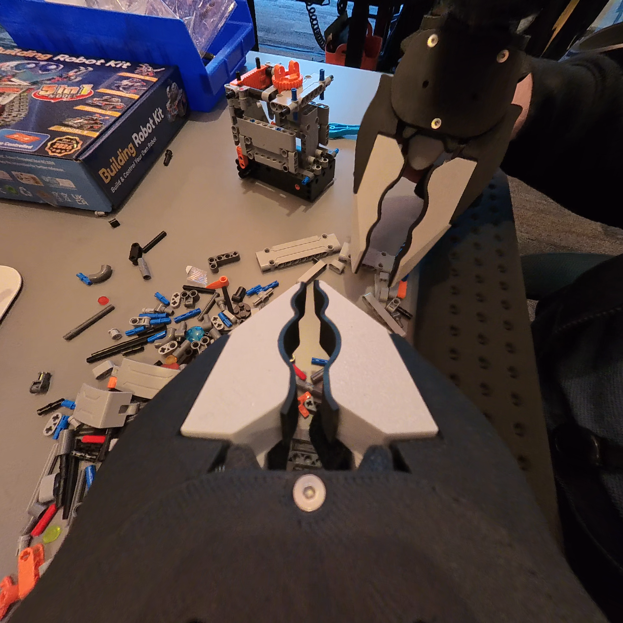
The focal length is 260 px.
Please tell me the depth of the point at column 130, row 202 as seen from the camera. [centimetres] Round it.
Approx. 31 centimetres.
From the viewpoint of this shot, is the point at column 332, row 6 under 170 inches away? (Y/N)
Y.
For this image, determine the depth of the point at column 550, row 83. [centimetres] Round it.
Approx. 21 centimetres.
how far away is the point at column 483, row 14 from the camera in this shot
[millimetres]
Approx. 109 millimetres.
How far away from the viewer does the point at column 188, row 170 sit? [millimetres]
Approx. 338 millimetres.
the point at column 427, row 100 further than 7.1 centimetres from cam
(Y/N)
Y.
